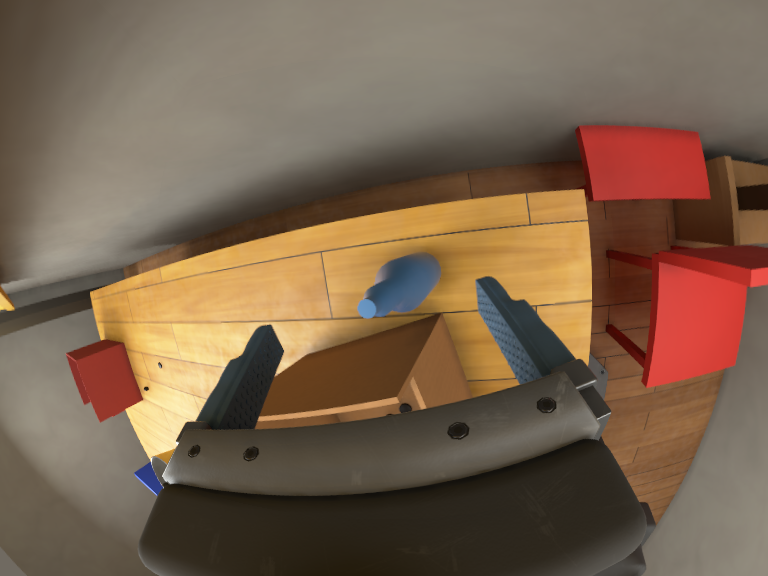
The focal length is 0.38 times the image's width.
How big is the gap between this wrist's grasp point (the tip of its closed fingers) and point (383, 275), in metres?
0.20

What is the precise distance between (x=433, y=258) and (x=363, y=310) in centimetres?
22.7

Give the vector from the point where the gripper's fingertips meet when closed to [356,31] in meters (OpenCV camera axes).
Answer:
(-0.025, -0.306, 0.089)

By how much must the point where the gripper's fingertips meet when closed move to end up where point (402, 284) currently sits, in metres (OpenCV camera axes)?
(0.026, -0.020, 0.173)

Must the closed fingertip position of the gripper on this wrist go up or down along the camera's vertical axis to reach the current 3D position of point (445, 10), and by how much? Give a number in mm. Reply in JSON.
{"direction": "up", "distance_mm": 315}

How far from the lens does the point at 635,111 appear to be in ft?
1.34

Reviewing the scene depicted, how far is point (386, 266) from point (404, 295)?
0.168 ft

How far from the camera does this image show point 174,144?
1.308 ft

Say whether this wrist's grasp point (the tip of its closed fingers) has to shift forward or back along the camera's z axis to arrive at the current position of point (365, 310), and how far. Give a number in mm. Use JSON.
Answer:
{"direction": "forward", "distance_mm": 111}

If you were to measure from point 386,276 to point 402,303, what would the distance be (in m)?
0.04

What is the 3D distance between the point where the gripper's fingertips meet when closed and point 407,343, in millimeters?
244

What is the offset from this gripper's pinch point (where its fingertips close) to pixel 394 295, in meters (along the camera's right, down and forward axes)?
(0.016, -0.009, 0.138)

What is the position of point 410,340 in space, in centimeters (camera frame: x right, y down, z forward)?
(3.6, 7.1, 39.6)

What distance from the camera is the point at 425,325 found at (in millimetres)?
444

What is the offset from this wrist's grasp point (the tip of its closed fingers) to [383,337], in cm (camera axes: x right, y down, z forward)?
(0.5, 6.5, 32.5)

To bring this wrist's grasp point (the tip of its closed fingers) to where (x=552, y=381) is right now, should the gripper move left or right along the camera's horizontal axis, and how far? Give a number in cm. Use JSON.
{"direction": "right", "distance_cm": 4.6}

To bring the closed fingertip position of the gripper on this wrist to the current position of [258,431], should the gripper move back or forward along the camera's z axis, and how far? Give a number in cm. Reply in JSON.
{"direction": "back", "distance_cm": 8.6}

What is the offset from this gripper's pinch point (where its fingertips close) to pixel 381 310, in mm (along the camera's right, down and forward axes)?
(3, 6, 128)

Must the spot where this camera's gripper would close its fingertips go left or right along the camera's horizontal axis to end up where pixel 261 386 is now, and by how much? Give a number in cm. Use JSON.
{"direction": "left", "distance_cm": 5.3}

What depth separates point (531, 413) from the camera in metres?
0.05
